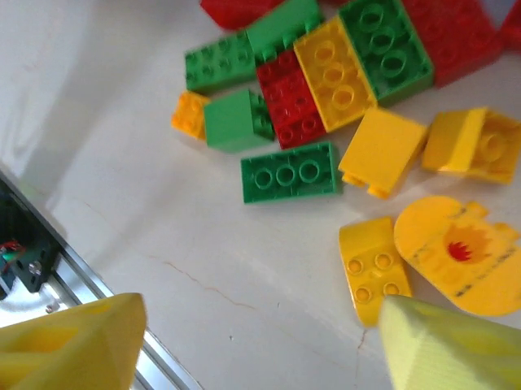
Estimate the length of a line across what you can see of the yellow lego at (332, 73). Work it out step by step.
Real span ≈ 3.2 cm
Edge pixels: (308, 84), (358, 62)
Apparent span = √((358 − 308)² + (84 − 62)²) = 55 px
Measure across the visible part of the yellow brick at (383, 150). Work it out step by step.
Real span ≈ 3.9 cm
Edge pixels: (366, 184), (401, 117)
Apparent span = √((401 − 366)² + (184 − 117)²) = 76 px
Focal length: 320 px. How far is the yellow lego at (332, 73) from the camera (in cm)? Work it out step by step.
Depth = focal length × real span ÷ apparent span = 320 × 3.2 ÷ 55 = 18.6 cm
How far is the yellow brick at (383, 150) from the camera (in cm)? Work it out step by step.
Depth = focal length × real span ÷ apparent span = 320 × 3.9 ÷ 76 = 16.4 cm
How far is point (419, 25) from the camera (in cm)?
17.4
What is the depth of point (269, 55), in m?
0.214
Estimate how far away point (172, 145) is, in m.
0.284
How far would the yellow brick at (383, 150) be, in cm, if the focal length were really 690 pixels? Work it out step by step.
Depth = focal length × real span ÷ apparent span = 690 × 3.9 ÷ 76 = 35.4 cm
